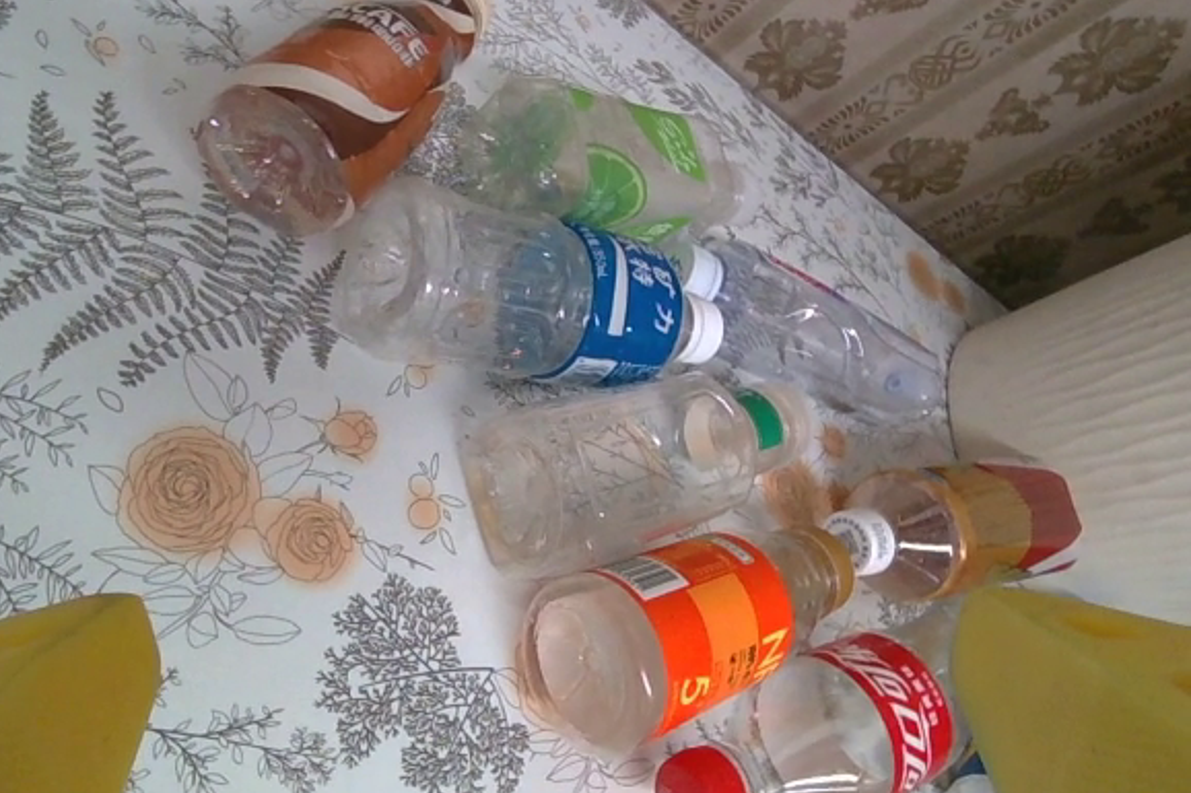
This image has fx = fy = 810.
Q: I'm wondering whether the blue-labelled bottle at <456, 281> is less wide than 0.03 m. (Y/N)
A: N
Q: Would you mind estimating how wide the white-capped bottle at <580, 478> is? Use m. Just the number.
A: 0.056
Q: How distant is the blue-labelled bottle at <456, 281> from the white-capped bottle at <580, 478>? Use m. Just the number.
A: 0.080
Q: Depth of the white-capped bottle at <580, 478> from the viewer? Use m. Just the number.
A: 0.275
